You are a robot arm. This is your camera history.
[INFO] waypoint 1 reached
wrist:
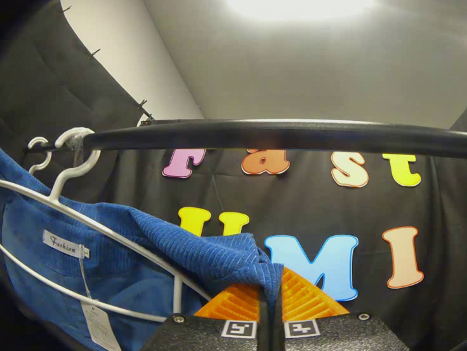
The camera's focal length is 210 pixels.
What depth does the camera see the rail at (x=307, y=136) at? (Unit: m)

About 0.09 m from the camera.

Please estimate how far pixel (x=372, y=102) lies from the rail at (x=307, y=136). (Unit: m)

Roughly 2.60 m.

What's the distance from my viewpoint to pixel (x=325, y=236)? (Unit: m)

The camera is 0.66 m from pixel (x=325, y=236).

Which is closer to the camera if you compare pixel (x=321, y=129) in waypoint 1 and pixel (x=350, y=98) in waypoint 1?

Pixel (x=321, y=129) in waypoint 1 is closest.

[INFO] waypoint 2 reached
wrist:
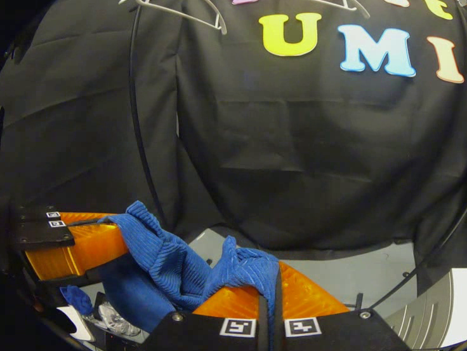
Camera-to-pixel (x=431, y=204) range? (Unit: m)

Looks like 0.67 m.

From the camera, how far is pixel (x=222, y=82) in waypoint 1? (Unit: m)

It's about 2.30 m away.

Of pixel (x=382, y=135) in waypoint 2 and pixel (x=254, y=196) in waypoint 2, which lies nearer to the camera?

The nearer one is pixel (x=382, y=135) in waypoint 2.

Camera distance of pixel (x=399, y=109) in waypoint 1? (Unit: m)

1.80 m.

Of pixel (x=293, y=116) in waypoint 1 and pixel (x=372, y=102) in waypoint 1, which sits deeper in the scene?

The farther one is pixel (x=293, y=116) in waypoint 1.

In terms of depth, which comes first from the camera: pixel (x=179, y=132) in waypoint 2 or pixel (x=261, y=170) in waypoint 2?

Pixel (x=261, y=170) in waypoint 2 is nearer.

